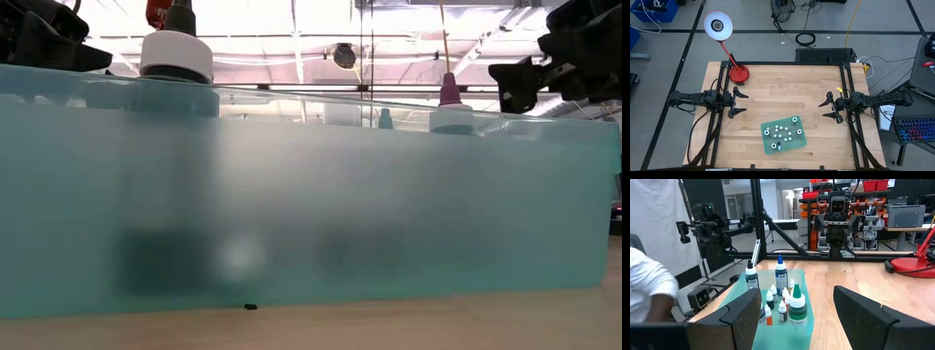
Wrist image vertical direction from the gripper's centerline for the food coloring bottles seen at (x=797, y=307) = down
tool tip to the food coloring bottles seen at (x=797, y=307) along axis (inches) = 5
